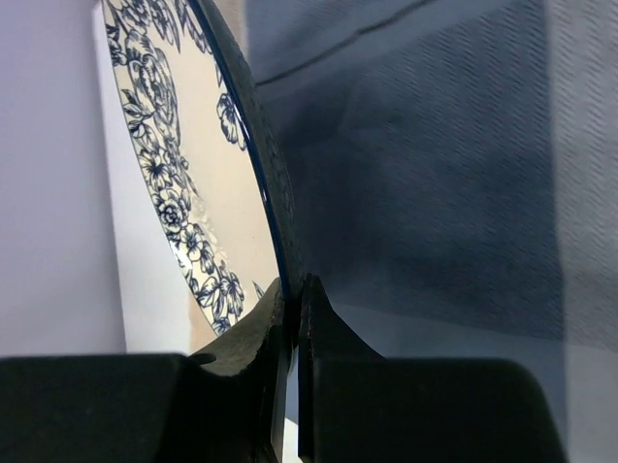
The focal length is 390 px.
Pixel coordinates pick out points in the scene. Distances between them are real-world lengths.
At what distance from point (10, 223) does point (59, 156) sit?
124 millimetres

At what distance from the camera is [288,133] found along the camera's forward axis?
27.1 cm

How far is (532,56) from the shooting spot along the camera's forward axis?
6.03 inches

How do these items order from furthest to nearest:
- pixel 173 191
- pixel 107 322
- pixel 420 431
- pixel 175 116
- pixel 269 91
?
pixel 107 322, pixel 269 91, pixel 173 191, pixel 175 116, pixel 420 431

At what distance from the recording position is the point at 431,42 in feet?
0.59

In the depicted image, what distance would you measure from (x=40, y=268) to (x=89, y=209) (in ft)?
0.38

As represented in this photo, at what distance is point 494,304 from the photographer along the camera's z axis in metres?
0.18

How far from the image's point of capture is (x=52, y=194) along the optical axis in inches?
23.70

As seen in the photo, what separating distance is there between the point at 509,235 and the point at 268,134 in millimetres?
120

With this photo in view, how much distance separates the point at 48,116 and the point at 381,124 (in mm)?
598

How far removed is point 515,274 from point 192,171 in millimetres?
175

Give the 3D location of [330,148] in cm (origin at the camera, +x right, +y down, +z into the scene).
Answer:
(1.3, -5.2, 24.3)

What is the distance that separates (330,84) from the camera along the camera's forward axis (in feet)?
0.78

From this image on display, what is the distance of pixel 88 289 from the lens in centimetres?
64.1

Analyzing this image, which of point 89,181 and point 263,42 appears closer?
point 263,42

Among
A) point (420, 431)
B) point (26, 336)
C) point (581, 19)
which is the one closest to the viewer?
point (420, 431)

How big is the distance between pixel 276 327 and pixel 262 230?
8.2 cm

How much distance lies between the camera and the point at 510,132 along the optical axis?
16.3cm

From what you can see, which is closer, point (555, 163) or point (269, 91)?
point (555, 163)

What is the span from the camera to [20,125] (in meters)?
0.57

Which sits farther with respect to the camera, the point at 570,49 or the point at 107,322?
the point at 107,322

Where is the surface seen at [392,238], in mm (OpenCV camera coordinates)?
(47, 4, 216)

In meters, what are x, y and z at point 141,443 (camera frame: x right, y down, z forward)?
(-0.013, 0.016, 0.029)
